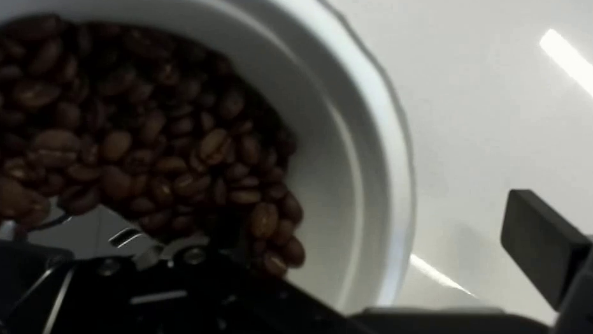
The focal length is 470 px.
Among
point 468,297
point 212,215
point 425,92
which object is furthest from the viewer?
point 468,297

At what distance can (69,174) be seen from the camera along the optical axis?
0.418 ft

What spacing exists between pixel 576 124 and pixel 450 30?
7.1 centimetres

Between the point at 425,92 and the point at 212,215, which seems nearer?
the point at 212,215

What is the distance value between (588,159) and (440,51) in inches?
3.31

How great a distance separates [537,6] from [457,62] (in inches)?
1.57

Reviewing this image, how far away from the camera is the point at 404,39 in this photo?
166 millimetres

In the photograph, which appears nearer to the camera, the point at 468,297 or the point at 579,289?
the point at 579,289

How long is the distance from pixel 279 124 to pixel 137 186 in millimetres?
48

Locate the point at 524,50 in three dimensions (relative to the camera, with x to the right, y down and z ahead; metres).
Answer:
(0.088, -0.045, 0.181)

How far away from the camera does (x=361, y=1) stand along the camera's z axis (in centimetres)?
16.0

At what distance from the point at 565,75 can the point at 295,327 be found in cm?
16.3

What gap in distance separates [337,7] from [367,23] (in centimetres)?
1.2

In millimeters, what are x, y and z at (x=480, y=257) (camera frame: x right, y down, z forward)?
(75, 37, 193)

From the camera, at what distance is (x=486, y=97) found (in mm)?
180

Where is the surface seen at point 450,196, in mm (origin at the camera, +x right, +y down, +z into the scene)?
(60, 11, 184)

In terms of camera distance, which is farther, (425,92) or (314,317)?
(425,92)

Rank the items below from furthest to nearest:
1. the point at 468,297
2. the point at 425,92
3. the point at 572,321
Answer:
the point at 468,297
the point at 425,92
the point at 572,321

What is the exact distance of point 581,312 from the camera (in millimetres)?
88

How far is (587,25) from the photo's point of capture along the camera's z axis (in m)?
0.19

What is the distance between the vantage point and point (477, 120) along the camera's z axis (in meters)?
0.18

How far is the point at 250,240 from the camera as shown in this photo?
0.15m

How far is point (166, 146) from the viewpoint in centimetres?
13.9
